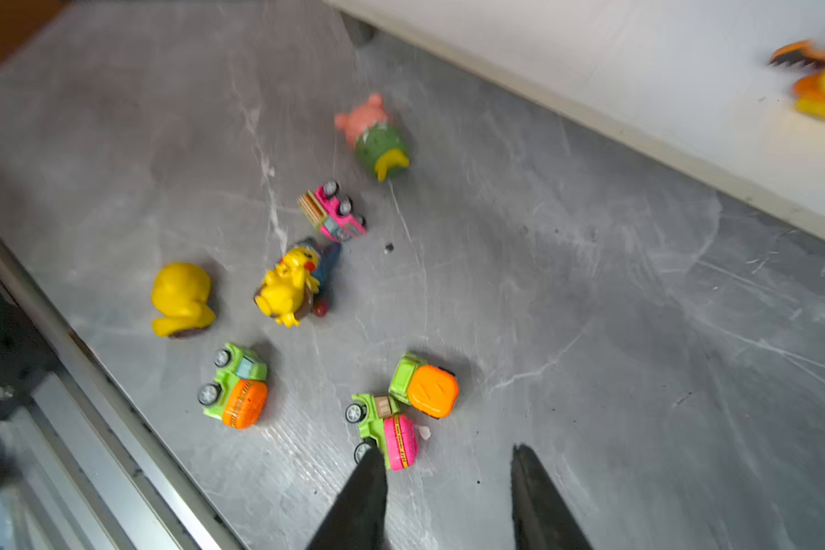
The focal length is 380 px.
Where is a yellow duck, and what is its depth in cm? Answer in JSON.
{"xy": [181, 290], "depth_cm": 28.9}
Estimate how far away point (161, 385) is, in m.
0.296
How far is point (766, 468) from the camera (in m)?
0.230
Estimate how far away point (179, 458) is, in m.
0.276
